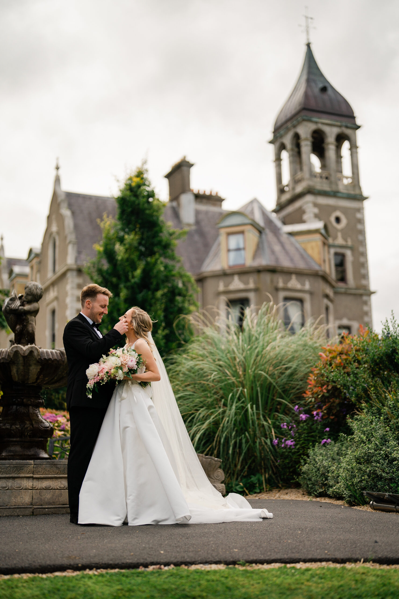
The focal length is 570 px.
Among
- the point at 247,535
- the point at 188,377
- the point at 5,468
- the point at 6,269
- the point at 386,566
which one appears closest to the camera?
the point at 386,566

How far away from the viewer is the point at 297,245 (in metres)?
24.4

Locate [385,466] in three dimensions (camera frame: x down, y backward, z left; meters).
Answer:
(1.85, -6.34, -2.06)

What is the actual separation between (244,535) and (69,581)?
1596mm

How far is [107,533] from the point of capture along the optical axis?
14.3 feet

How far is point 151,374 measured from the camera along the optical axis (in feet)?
17.7

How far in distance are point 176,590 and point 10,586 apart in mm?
864

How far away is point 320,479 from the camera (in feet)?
24.7

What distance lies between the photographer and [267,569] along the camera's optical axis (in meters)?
3.36

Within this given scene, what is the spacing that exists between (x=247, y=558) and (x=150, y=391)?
2.21 meters

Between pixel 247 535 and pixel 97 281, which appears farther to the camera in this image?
pixel 97 281

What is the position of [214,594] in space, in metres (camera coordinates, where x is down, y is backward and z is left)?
(1.48, -2.87, -0.08)

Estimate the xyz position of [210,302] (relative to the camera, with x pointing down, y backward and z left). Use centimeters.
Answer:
(11, -2288, -42)

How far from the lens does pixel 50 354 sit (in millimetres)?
6574

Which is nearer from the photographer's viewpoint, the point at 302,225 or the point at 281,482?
the point at 281,482

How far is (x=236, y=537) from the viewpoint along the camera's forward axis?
4172mm

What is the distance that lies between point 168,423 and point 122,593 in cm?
279

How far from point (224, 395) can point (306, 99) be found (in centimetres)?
2439

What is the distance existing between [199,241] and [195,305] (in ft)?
25.1

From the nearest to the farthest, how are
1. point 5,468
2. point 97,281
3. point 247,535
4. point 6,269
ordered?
point 247,535 < point 5,468 < point 97,281 < point 6,269

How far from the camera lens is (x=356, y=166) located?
29.9 meters

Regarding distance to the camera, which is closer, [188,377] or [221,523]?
[221,523]

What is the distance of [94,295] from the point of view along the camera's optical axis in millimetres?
5410
